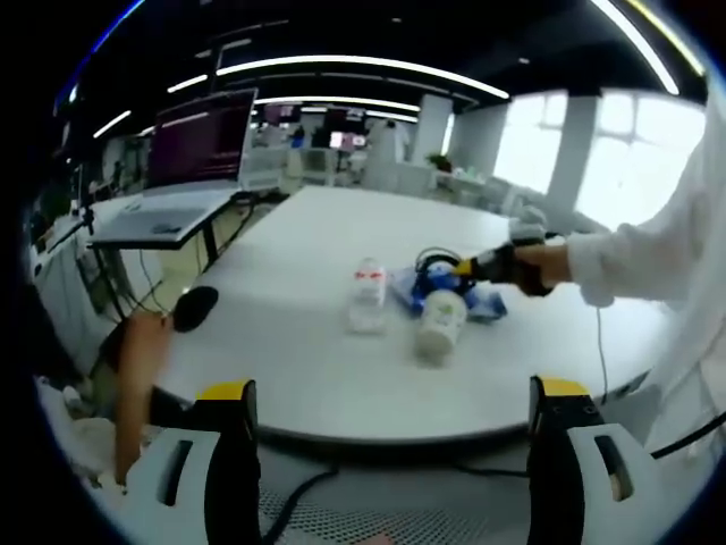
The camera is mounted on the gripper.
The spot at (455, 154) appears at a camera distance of 5719 mm.
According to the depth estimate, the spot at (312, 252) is 547 mm from the camera.
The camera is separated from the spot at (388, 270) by 527 mm.
